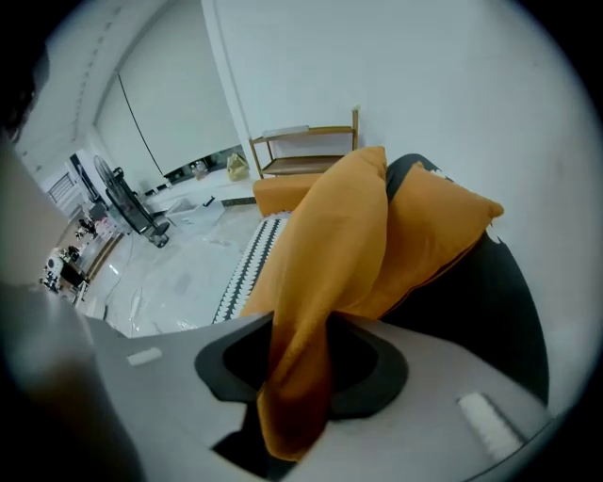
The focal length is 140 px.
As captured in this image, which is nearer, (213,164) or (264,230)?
(264,230)

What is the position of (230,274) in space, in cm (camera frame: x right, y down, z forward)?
(-52.9, 25.4, 101.7)

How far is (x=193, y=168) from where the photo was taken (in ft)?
4.790

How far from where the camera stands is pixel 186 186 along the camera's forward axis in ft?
5.435

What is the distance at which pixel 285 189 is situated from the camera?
24.81 inches

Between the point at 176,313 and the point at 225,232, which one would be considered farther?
the point at 225,232

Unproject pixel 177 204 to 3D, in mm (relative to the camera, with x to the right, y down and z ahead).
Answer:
(-1630, -485, 1544)

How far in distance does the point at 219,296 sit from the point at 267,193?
788 mm

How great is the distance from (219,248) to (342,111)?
1.500m

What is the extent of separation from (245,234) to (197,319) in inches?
31.78

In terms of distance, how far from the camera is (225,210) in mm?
1666

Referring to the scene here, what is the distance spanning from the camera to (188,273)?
1.087 meters

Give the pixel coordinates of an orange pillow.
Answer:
(339,236)

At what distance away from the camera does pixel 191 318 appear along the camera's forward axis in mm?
809

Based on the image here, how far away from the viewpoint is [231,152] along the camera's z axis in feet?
4.960

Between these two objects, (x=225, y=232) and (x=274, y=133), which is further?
(x=225, y=232)

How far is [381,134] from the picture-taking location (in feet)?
2.216

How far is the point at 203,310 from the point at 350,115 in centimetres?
172.0
